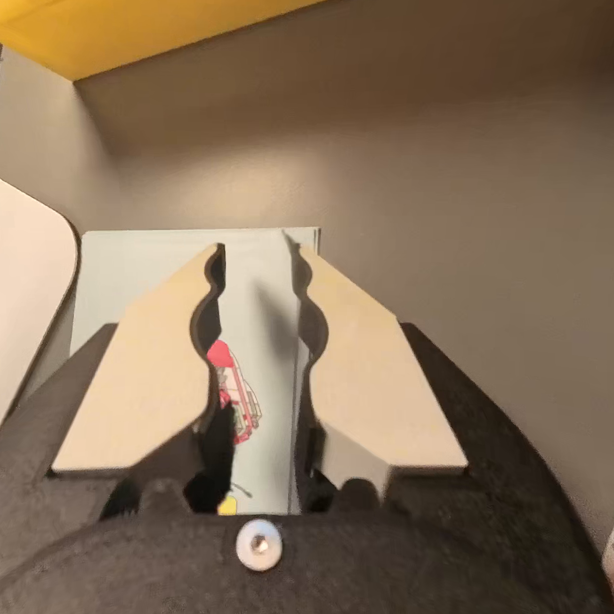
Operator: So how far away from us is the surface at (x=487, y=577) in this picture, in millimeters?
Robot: 52
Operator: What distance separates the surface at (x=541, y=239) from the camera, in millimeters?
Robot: 146
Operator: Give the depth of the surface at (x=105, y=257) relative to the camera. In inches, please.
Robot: 7.2
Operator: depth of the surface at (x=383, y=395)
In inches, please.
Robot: 3.1
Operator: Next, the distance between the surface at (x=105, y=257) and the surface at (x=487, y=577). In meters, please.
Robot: 0.192
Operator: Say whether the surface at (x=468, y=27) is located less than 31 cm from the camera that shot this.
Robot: yes
